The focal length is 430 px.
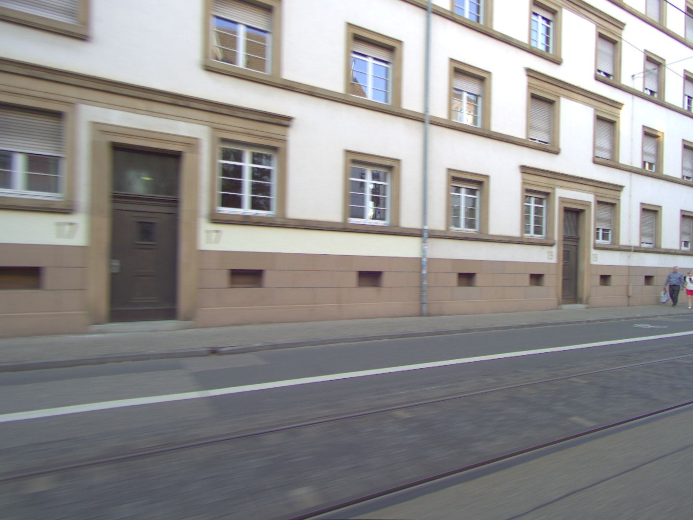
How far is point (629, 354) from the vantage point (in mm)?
7299

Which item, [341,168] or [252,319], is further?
[341,168]

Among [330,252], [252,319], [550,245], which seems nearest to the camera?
[252,319]

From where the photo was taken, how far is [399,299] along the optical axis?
11916 millimetres

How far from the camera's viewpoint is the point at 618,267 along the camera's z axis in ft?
56.7

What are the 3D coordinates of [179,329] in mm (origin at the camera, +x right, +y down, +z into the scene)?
(-3468, 1392, 9028)

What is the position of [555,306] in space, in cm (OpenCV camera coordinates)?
(748, 160, 1496)

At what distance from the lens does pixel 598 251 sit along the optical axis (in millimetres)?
16566

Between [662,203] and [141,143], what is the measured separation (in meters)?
21.2

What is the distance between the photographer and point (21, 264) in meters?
8.21

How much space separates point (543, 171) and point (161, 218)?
40.7ft

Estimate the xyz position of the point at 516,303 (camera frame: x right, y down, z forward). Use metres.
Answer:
(5.79, 1.42, 14.24)

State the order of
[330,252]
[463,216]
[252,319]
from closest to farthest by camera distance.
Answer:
[252,319] < [330,252] < [463,216]

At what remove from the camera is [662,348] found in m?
8.08

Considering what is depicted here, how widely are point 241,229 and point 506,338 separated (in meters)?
6.33

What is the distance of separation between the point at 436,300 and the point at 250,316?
5.54 metres

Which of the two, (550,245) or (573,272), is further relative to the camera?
(573,272)

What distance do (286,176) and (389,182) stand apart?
3088 millimetres

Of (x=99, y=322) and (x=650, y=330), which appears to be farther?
(x=650, y=330)

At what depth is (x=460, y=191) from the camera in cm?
1335

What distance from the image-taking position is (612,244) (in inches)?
665

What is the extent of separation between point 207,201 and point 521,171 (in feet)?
33.9

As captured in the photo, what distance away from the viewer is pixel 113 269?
892cm
